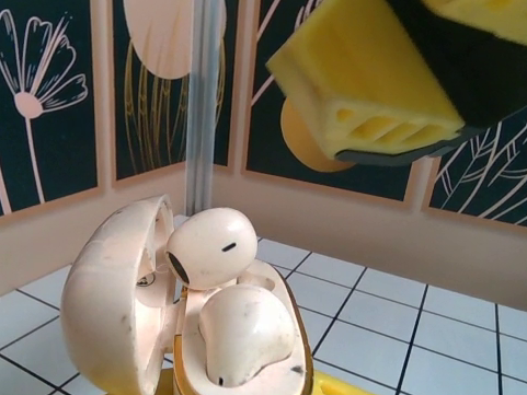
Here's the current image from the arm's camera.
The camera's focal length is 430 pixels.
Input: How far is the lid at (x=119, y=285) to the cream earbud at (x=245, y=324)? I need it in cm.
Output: 1.9
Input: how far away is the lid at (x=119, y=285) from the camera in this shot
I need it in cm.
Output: 6.0
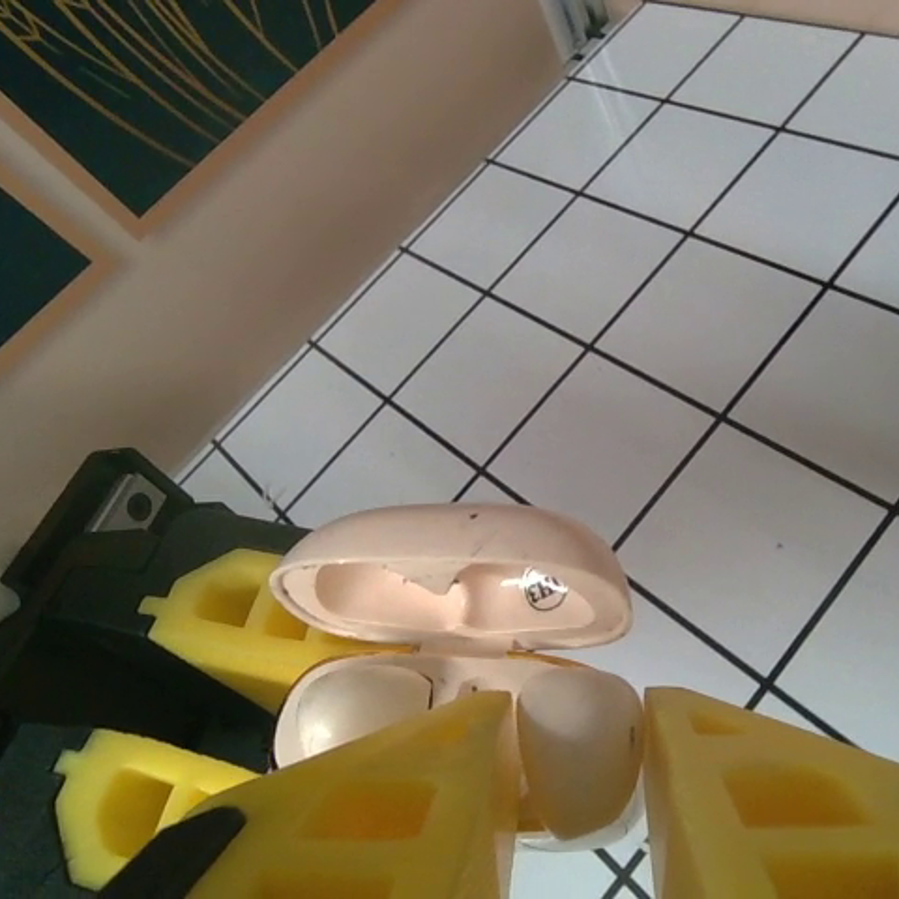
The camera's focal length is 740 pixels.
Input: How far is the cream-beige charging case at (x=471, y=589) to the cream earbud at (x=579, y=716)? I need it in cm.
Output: 3.0
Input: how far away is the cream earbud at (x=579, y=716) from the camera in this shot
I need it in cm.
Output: 8.5
